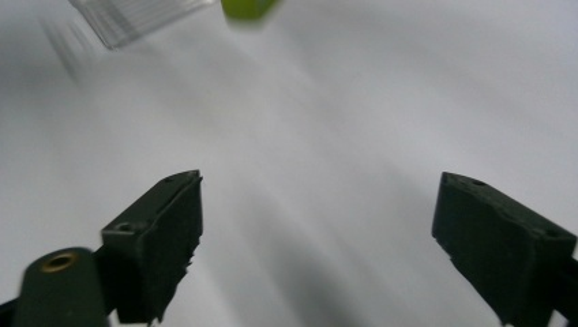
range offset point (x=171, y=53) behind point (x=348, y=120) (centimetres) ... 5.4
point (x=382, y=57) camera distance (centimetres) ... 20.8
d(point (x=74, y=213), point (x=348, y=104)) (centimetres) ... 17.5
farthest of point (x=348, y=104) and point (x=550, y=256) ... point (x=348, y=104)
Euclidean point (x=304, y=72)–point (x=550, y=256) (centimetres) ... 17.5
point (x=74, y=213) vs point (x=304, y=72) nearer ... point (x=74, y=213)
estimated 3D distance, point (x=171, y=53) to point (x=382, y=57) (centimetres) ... 16.3
